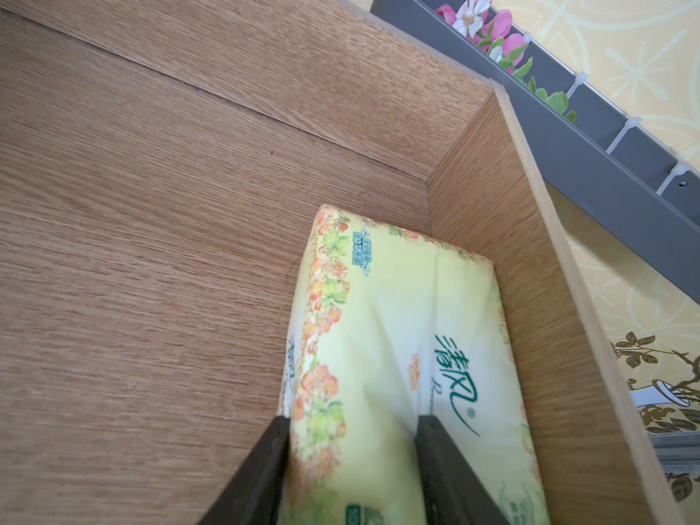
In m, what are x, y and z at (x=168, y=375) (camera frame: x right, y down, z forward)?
(-0.071, 0.041, 0.115)

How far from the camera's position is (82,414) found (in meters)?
0.10

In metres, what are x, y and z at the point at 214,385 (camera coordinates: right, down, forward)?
(-0.055, 0.047, 0.119)

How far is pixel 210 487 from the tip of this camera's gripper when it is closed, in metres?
0.06

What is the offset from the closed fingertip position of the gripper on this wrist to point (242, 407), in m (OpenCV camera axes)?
(-0.045, 0.004, 0.025)

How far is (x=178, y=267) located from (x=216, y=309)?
1.01 inches

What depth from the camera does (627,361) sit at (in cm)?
46.9

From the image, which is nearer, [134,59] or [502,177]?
[502,177]

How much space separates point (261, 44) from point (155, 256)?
129 millimetres

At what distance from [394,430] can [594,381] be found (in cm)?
6.7

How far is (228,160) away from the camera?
0.17 m

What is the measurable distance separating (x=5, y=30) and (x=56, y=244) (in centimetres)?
12.7

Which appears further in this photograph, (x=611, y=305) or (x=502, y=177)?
(x=611, y=305)

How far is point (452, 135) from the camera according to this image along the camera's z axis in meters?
0.21

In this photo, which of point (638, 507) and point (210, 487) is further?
point (210, 487)

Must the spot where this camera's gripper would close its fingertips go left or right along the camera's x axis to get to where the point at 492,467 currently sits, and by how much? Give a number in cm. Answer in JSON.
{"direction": "right", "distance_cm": 4.3}

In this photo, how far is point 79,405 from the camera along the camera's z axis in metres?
0.10

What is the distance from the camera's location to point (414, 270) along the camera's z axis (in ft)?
0.38

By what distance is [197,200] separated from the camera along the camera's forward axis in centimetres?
15.4

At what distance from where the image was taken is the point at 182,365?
11.8 centimetres

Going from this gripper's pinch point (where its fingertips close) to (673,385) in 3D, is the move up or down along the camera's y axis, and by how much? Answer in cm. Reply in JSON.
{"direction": "down", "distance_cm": 13.1}

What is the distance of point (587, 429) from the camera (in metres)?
0.09

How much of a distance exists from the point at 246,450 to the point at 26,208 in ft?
0.43

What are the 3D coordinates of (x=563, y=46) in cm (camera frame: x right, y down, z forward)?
(20.8, -19.7, 28.8)

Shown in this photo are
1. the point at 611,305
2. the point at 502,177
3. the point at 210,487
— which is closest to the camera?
the point at 210,487

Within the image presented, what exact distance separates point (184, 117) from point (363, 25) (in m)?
0.11

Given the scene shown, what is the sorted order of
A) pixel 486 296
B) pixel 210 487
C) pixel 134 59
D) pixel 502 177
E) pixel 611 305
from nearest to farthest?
pixel 210 487 → pixel 486 296 → pixel 502 177 → pixel 134 59 → pixel 611 305
